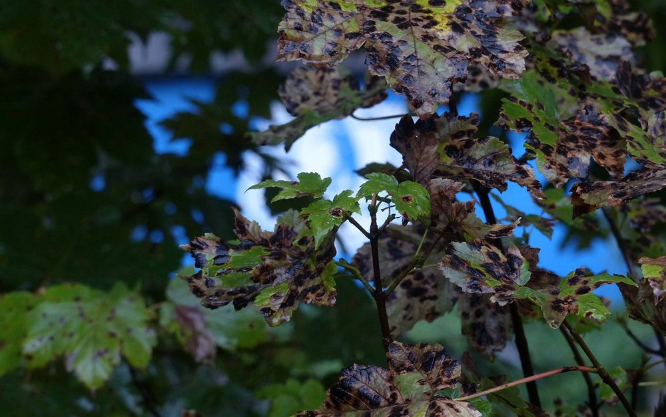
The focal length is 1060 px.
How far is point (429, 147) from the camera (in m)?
0.714
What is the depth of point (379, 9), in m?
0.712
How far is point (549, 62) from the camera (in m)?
0.795
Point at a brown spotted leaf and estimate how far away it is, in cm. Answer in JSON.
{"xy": [263, 269], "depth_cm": 68.2}
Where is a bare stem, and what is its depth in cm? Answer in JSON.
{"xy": [511, 307], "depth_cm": 76.2}
